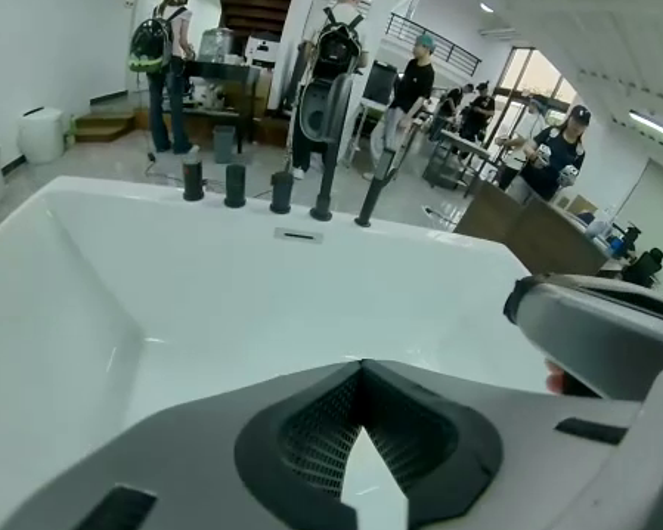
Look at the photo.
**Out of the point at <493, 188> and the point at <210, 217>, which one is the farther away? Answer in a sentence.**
In this photo, of the point at <493, 188> and the point at <210, 217>, the more distant one is the point at <493, 188>.

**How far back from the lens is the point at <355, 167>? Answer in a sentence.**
The camera sees the point at <355, 167> at a depth of 2533 mm.

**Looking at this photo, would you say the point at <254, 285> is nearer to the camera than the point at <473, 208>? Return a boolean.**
true

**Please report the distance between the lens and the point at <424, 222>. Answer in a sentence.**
As far as I can tell, the point at <424, 222> is 1964 mm from the camera.

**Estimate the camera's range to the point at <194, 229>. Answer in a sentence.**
The point at <194, 229> lies at roughly 475 mm from the camera.

